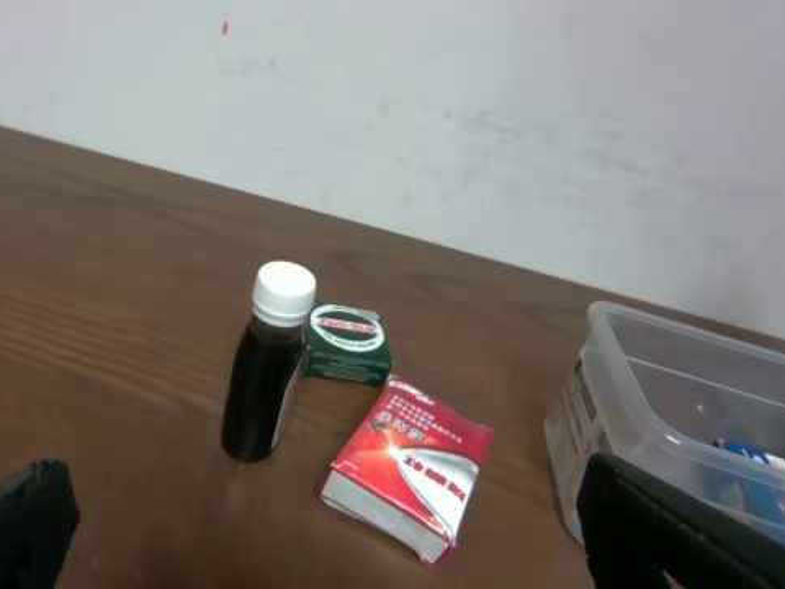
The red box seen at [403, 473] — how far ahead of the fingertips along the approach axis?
0.135 m.
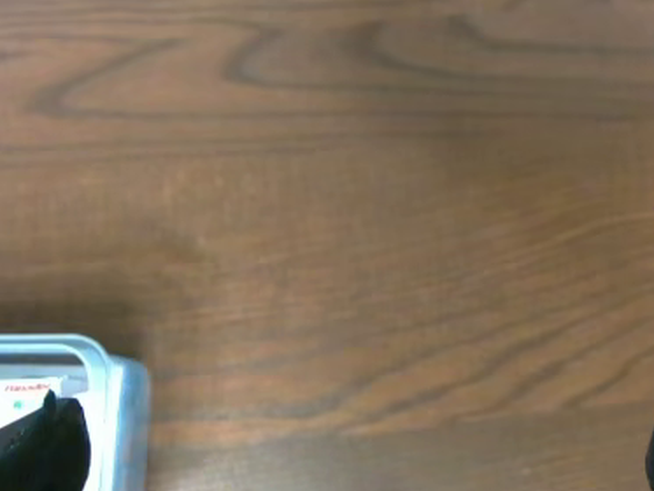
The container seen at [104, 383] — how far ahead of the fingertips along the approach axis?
0.179 m.
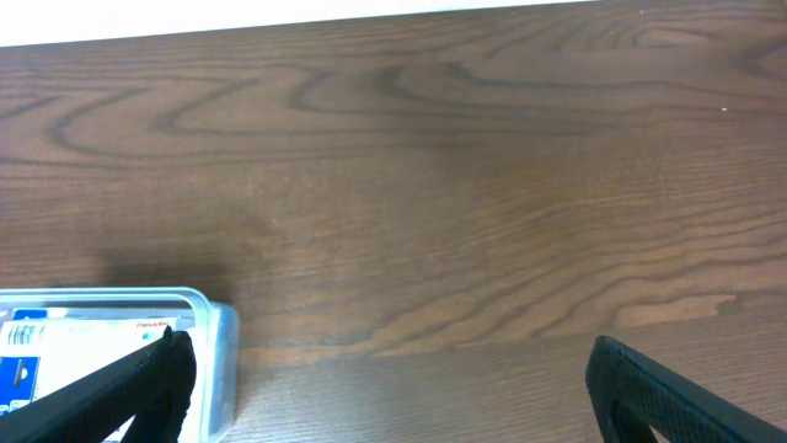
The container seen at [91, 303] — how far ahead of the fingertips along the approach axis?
0.205 m.
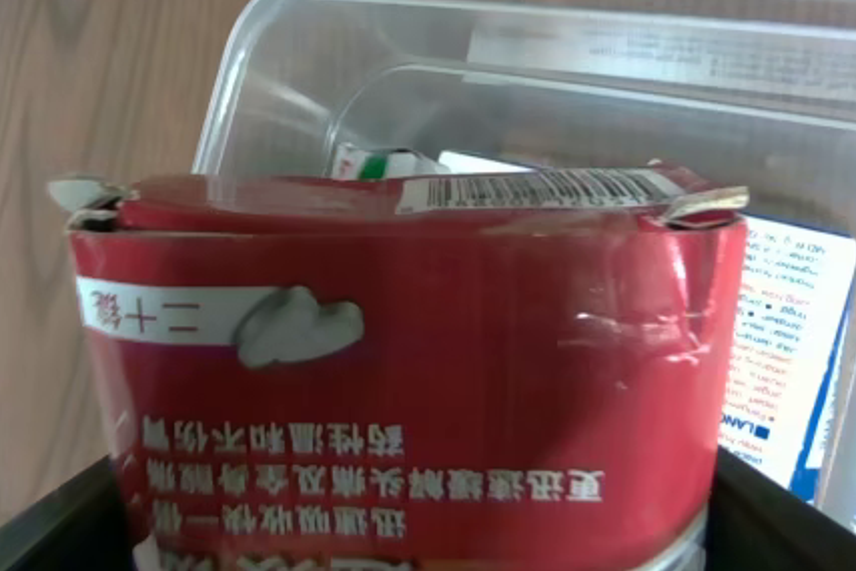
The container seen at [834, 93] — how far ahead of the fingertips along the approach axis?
0.090 m.
